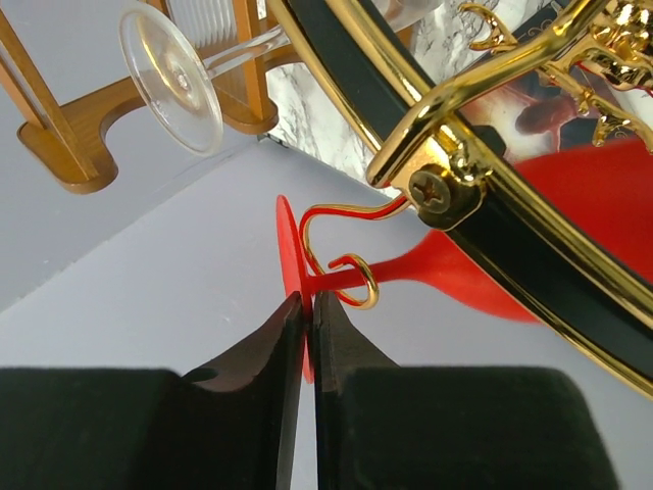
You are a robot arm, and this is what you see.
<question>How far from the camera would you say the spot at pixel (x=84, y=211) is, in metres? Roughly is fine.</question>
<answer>Roughly 0.54 metres.</answer>
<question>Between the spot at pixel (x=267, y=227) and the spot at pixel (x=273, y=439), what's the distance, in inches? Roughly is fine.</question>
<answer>Somewhere around 20 inches.</answer>
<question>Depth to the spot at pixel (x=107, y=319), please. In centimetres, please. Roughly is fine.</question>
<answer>Around 50 centimetres.</answer>
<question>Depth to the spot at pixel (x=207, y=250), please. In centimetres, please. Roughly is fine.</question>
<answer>56 centimetres, roughly.</answer>
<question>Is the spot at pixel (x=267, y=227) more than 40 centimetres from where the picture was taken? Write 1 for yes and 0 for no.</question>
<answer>1</answer>
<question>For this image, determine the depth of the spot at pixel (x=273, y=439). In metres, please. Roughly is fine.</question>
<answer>0.07 metres from the camera.</answer>
